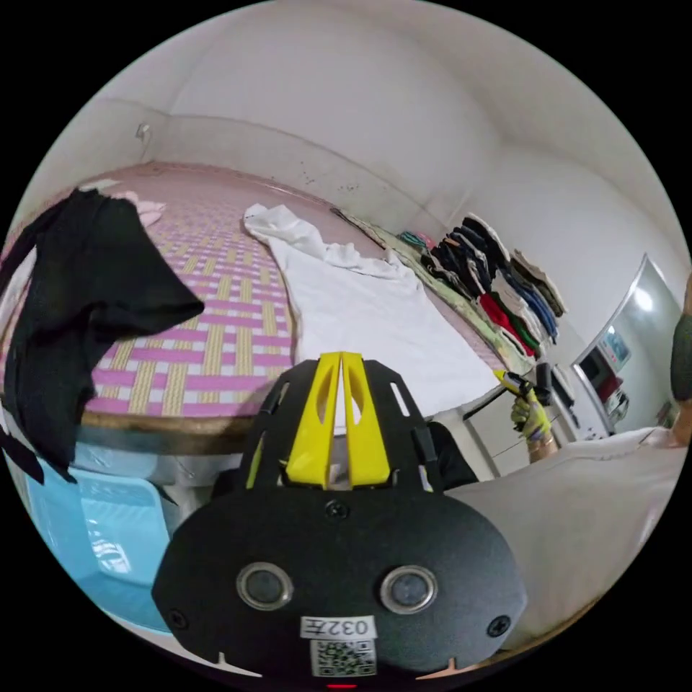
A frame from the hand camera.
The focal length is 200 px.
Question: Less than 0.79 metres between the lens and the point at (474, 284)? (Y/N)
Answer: N

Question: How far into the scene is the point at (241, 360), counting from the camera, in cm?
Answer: around 21 centimetres

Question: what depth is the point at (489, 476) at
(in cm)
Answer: around 148 centimetres

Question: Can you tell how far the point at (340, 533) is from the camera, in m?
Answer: around 0.04 metres

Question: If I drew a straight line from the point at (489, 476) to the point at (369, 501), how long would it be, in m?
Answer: around 2.28 metres

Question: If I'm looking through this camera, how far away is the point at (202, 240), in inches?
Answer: around 13 inches

